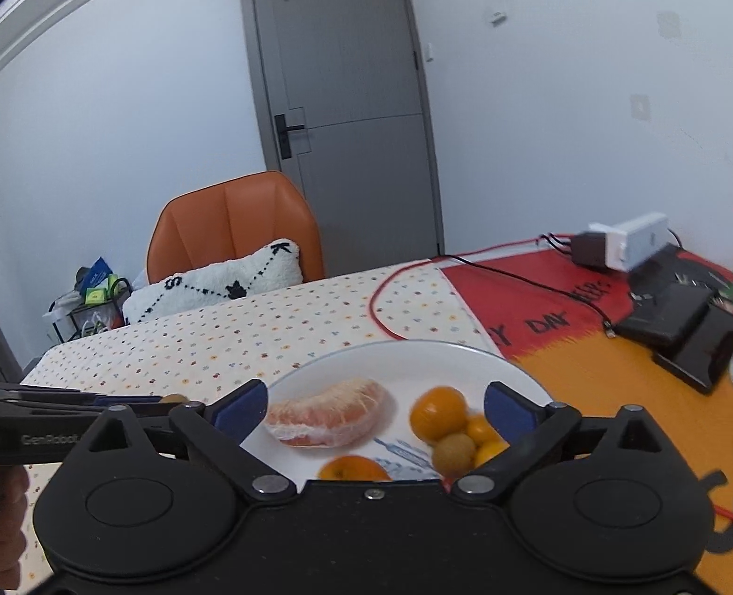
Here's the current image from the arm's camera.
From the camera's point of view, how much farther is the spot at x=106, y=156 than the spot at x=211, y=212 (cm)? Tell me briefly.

Close to 57.0 cm.

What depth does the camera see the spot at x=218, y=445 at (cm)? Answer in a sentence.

That's 6.6 cm.

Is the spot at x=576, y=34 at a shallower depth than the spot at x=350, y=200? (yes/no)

Yes.

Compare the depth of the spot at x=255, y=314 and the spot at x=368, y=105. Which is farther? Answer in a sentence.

The spot at x=368, y=105 is further.

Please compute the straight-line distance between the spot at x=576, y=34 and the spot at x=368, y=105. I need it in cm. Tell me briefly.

123.2 cm or so.

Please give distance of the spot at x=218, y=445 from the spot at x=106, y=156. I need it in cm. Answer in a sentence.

It comes to 215.0 cm.

